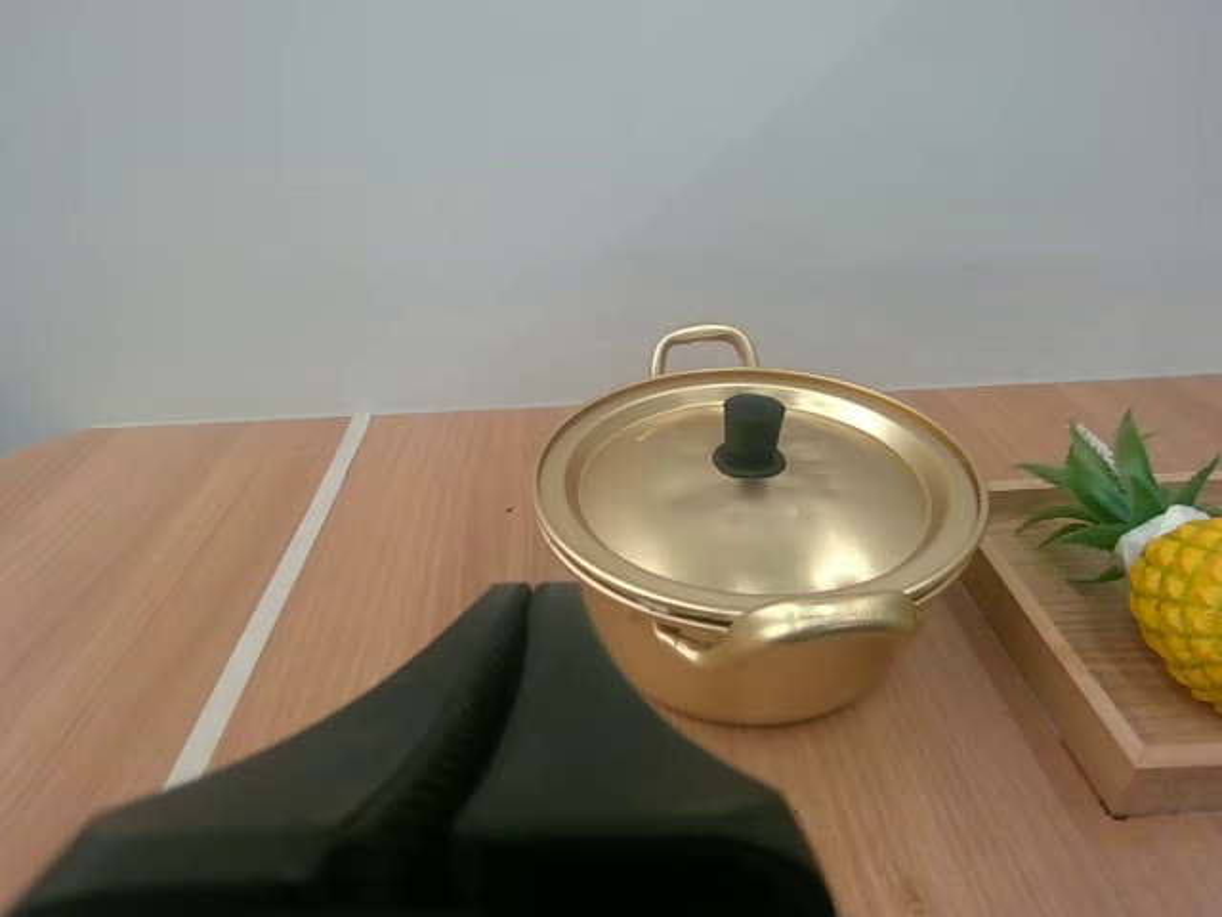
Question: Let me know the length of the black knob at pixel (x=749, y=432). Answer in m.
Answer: 0.032

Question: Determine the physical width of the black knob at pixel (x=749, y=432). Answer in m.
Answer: 0.021

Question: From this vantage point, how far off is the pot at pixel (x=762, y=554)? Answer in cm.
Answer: 24.9

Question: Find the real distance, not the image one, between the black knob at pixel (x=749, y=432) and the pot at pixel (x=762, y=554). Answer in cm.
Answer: 4.9

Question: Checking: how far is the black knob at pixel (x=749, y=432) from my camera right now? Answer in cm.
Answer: 27.4

